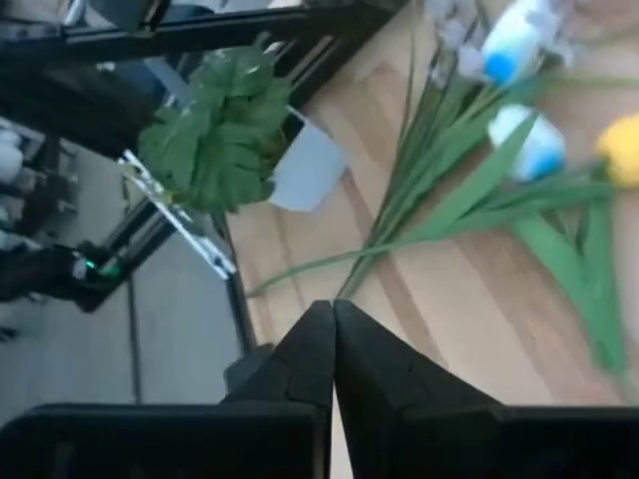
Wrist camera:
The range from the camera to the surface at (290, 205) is 0.35 meters.
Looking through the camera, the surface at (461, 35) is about 0.27 meters away.
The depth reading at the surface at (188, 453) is 0.03 meters.
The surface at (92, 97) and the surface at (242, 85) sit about 0.18 meters from each other.
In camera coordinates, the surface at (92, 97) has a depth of 0.36 meters.
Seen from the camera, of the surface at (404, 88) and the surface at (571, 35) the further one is the surface at (404, 88).
